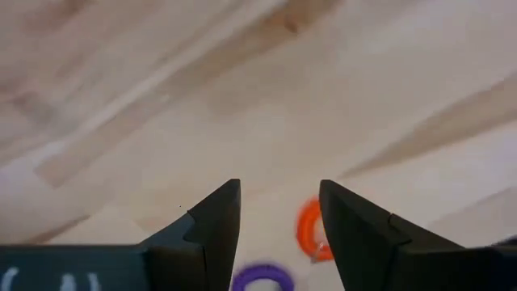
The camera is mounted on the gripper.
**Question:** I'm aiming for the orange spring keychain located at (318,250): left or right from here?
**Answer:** right

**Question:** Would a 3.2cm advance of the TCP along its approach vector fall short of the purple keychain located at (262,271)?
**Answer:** Yes

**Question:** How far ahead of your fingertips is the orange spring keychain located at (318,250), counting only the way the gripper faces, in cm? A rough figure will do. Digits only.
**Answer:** 8

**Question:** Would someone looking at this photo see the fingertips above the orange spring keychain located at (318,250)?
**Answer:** Yes

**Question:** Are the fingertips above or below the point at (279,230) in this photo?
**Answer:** Above

